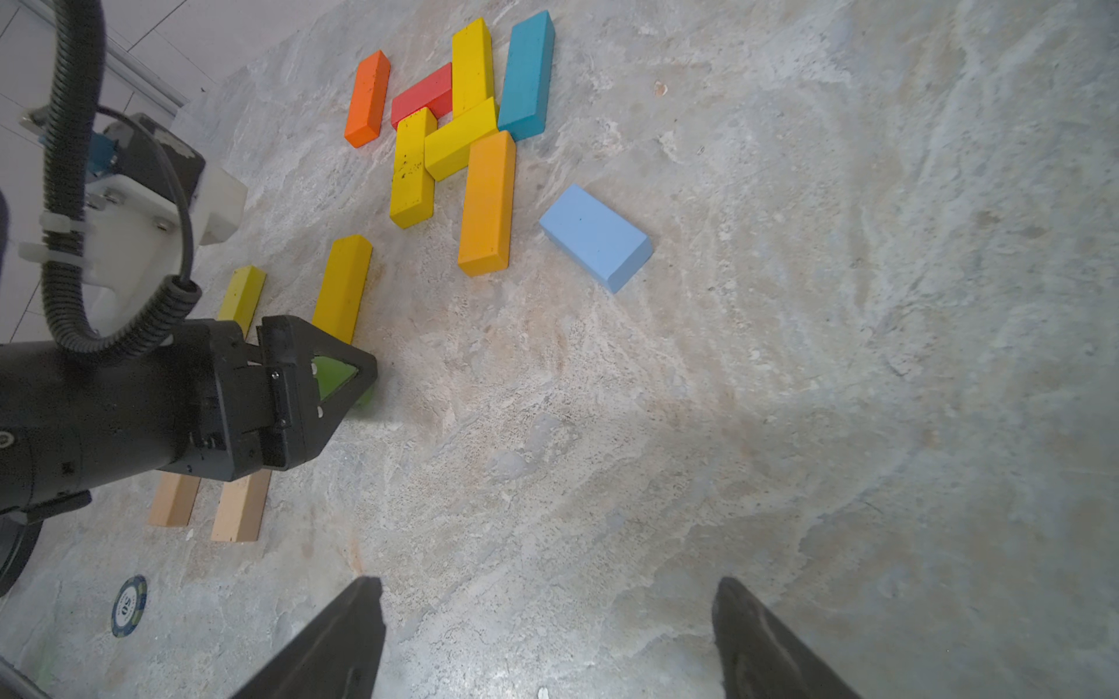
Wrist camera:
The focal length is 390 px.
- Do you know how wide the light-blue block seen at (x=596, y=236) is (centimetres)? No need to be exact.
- approximately 3 cm
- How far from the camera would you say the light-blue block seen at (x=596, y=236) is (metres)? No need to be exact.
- approximately 0.20 m
